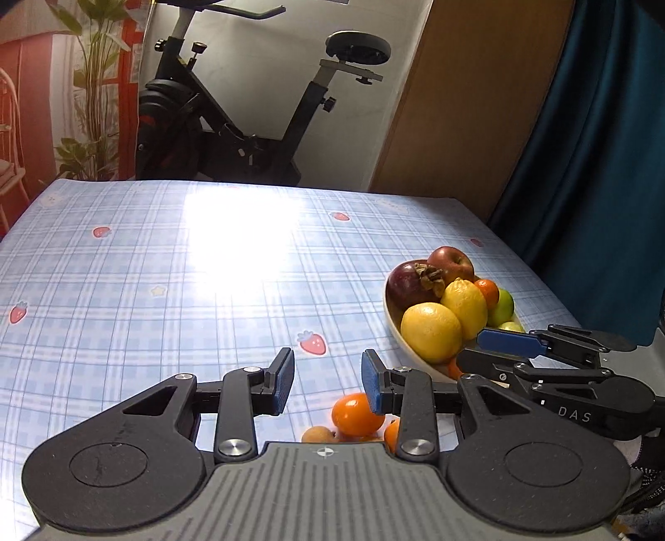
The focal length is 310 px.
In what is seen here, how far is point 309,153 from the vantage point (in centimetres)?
124.4

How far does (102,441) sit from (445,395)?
0.096m

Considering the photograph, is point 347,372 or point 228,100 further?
point 228,100

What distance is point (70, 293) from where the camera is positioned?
0.752ft

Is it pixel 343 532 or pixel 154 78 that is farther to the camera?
pixel 154 78

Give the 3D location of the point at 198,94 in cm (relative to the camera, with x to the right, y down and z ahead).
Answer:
(-45.8, -62.6, 85.0)

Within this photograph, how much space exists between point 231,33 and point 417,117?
0.910 m

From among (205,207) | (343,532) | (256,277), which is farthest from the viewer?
(205,207)

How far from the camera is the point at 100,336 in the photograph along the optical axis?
0.211m

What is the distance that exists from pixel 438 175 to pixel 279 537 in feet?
2.339

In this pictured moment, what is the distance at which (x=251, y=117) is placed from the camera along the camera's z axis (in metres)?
1.115

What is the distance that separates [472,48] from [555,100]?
20.9 cm

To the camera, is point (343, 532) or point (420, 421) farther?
point (420, 421)

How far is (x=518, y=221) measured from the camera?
2.021 feet

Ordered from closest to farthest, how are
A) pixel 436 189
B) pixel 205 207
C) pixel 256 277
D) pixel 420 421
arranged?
pixel 420 421 → pixel 256 277 → pixel 205 207 → pixel 436 189

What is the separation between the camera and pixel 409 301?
0.300 m

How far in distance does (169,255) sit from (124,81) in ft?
2.753

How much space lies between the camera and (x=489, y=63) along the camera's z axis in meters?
0.460

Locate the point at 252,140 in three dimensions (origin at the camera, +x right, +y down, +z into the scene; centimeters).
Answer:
(-22.6, -38.7, 79.0)

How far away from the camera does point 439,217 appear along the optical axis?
56.3 cm

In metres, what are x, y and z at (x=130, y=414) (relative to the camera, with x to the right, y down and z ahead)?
(-0.055, 0.038, 0.064)

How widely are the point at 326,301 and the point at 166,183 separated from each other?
34.1 centimetres

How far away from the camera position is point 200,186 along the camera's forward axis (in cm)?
44.5
